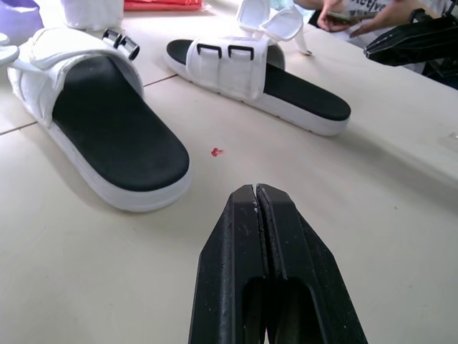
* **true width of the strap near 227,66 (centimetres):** 6
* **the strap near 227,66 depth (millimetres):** 301
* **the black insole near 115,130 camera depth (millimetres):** 215
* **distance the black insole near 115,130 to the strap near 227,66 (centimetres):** 15
